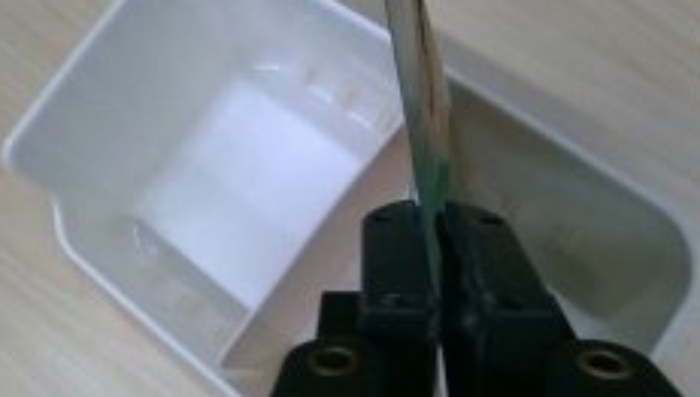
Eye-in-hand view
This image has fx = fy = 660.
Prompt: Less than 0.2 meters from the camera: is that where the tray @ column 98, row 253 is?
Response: No

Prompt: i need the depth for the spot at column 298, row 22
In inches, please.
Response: That's 11.2 inches.

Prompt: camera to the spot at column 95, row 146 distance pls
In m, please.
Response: Around 0.291 meters.

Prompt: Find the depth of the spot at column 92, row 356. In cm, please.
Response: 32.6 centimeters, roughly.

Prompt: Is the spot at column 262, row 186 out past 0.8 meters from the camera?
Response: No

